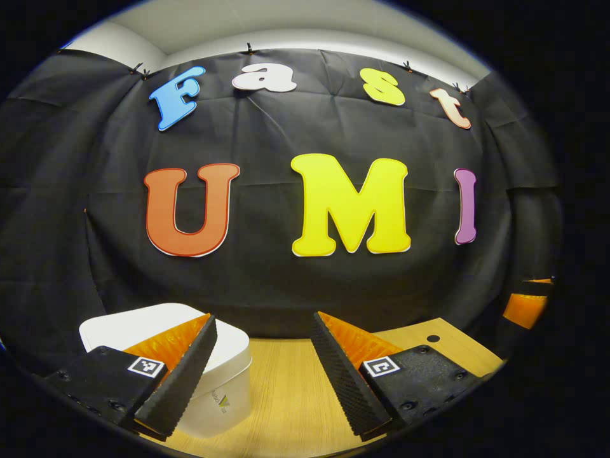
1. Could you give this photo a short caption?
Robot gripper facing colorful letters
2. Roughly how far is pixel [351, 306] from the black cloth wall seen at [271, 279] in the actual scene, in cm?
24.7
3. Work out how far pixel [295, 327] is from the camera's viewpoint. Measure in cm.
52.1
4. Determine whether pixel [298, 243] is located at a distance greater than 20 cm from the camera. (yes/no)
Yes
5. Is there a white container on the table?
Yes, there is a white container on the table.
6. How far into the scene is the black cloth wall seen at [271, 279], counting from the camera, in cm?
49.5
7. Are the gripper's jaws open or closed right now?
Open
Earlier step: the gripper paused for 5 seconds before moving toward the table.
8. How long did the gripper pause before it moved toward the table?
5 seconds
